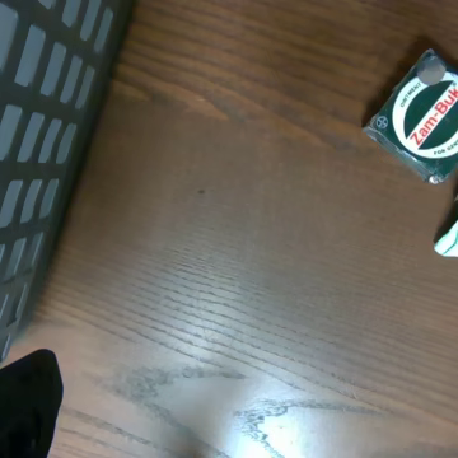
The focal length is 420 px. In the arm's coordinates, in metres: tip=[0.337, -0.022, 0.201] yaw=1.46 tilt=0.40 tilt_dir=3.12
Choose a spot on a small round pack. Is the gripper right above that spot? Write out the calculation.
Small round pack: pixel (437, 115)
Where the gripper would land: (266, 258)
Gap right in the picture ≈ 0.109 m
Gap up in the picture ≈ 0.098 m
Picture right, in the arm's axes = (cos(yaw), sin(yaw)) = (cos(1.46), sin(1.46)) = (0.111, 0.994)
Picture up, in the arm's axes = (-sin(yaw), cos(yaw)) = (-0.994, 0.111)
Move = gap right × picture right + gap up × picture up = 0.109 × (0.111, 0.994) + 0.098 × (-0.994, 0.111) = (-0.085, 0.119) m
Goal = tip + move = (0.337, -0.022) + (-0.085, 0.119) = (0.252, 0.097) m
Length of the move = √((-0.085)² + 0.119²) = 0.146 m
Lined up (within 0.02 m)? 0.146 ≥ 0.02, so no
